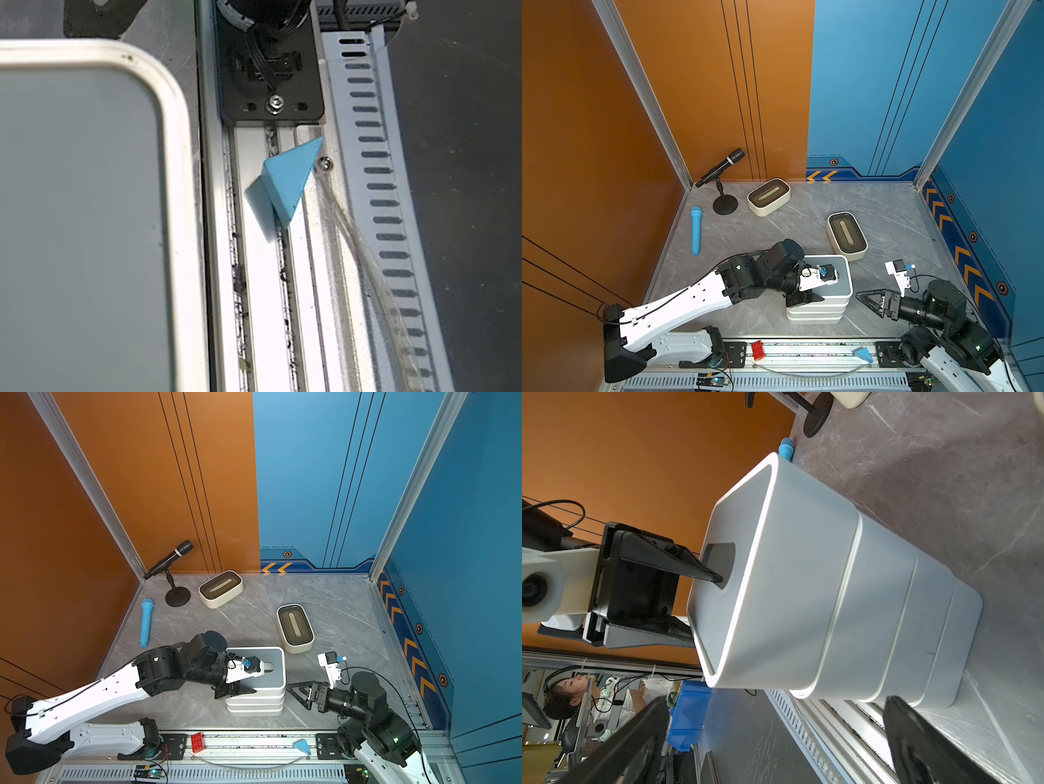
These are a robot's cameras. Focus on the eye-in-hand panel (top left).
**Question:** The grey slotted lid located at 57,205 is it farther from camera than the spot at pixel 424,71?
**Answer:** nope

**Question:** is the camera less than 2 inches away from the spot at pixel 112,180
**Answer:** nope

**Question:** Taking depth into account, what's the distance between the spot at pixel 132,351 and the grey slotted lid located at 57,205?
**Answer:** 1.2 inches

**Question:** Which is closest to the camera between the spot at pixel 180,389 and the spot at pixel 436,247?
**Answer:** the spot at pixel 180,389

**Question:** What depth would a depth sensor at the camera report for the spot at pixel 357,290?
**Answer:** 14.5 inches

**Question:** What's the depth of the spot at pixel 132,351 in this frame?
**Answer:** 3.7 inches

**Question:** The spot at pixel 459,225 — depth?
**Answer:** 15.7 inches

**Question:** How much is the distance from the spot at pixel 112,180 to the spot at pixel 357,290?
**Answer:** 11.1 inches

